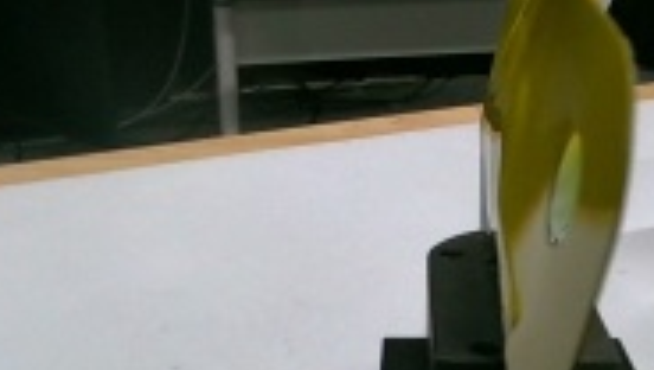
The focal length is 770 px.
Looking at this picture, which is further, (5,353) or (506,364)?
(5,353)

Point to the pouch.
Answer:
(559,147)

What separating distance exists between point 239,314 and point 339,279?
0.052 m

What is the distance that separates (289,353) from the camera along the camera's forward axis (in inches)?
12.71

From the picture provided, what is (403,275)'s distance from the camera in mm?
371

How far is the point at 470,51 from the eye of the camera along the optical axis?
6.443 feet

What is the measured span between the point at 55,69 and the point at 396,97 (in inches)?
35.97

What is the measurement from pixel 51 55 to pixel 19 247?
1326 millimetres

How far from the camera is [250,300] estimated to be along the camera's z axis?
1.159 feet

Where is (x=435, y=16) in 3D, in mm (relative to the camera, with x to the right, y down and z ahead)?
(268, -407, 1888)

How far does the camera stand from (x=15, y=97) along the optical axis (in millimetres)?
1745

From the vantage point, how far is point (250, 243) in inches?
15.51

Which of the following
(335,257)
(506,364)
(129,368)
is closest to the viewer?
(506,364)

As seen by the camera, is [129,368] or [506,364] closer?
[506,364]

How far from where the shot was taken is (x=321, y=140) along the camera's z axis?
53.5 cm

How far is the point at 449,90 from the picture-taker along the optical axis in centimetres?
219.6

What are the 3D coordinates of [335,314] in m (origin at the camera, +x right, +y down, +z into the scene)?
(0.005, 0.059, 0.345)

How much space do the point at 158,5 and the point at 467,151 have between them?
154.6cm
